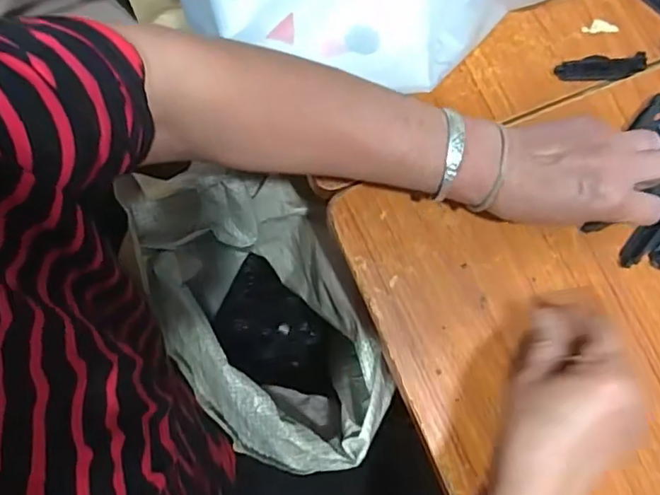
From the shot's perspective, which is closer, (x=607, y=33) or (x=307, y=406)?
(x=607, y=33)

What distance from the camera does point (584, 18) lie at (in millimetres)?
480

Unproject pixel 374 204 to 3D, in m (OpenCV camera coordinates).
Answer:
(0.035, -0.034, 0.442)

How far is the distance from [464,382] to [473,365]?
15mm

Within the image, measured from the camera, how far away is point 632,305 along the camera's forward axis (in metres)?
0.43

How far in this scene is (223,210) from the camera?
56.6 cm

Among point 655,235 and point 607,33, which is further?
point 607,33

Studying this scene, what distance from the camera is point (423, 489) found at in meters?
0.57

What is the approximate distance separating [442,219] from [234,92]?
19.9cm

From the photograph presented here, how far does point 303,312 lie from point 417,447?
24.2 centimetres

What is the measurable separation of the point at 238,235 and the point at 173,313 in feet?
0.36

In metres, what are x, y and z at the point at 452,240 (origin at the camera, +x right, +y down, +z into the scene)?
(0.096, -0.006, 0.437)

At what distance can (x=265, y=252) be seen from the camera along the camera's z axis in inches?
25.79

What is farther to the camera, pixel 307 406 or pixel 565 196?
pixel 307 406

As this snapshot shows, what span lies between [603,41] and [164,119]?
14.82 inches

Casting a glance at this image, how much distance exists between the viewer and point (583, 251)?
0.44 m

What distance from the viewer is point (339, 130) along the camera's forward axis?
349mm

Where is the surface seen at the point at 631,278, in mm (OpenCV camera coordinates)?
(235, 24, 433)

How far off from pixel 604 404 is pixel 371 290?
0.587ft

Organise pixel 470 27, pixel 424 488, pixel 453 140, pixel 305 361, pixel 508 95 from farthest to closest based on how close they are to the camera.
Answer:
pixel 305 361 → pixel 424 488 → pixel 508 95 → pixel 470 27 → pixel 453 140

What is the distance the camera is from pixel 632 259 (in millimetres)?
430

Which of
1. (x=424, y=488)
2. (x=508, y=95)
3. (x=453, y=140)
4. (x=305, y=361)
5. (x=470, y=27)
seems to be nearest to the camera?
(x=453, y=140)

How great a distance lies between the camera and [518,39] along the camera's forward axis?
473 millimetres
